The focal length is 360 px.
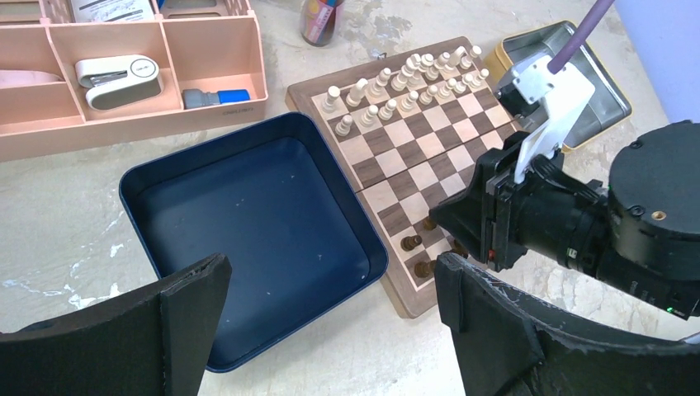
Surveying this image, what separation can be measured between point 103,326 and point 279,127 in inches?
12.28

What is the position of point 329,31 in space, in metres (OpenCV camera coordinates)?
(-0.031, -0.207, 0.431)

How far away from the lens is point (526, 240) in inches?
10.11

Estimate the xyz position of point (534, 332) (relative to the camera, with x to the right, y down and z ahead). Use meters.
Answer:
(0.038, 0.028, 0.075)

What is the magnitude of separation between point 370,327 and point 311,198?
0.493ft

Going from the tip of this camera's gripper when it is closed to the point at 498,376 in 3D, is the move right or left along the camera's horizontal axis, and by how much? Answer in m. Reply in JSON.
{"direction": "right", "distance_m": 0.045}

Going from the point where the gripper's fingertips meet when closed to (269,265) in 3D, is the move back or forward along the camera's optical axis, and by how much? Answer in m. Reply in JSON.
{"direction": "forward", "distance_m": 0.206}

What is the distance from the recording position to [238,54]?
36.9 cm

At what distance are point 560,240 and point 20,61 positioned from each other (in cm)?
44.3

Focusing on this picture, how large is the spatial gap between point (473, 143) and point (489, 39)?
0.737ft

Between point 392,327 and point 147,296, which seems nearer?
point 147,296

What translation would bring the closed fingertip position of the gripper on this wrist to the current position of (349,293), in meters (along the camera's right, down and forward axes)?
(0.002, 0.064, 0.197)

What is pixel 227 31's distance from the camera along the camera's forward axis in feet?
1.101

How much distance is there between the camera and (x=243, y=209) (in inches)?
14.24

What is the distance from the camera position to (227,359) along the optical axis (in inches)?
12.49

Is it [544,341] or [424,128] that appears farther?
[424,128]

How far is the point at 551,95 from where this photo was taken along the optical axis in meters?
0.211

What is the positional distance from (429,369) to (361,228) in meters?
0.168

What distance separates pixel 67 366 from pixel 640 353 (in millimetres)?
92

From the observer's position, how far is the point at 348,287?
1.216ft

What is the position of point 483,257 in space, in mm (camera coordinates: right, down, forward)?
(108, 47, 299)

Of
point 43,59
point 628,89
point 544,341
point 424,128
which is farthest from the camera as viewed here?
point 628,89

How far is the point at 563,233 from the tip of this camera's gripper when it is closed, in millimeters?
168

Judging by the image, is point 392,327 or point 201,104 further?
point 392,327

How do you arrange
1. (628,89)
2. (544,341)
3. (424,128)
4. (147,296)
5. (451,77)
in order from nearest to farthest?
(544,341) → (147,296) → (424,128) → (451,77) → (628,89)

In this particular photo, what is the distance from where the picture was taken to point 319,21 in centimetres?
41.4

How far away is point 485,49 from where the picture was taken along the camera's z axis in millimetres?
551
